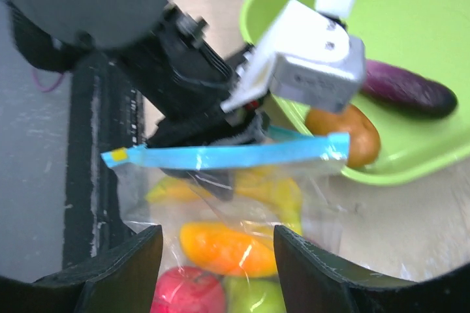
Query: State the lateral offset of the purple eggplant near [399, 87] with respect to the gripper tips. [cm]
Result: Approximately 20.0 centimeters to the right.
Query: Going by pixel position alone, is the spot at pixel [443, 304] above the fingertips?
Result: No.
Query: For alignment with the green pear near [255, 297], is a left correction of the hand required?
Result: no
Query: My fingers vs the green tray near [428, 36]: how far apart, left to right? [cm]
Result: Best guess: 26.8 centimeters to the right.
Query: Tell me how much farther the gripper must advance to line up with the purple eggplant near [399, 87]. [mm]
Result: Something like 193 millimeters.
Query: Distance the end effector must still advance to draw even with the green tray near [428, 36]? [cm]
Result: 27.9 centimeters in the pointing direction.
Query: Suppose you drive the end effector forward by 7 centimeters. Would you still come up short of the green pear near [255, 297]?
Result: no
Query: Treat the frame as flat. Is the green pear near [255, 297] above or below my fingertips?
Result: The green pear near [255, 297] appears below the fingertips in the frame.
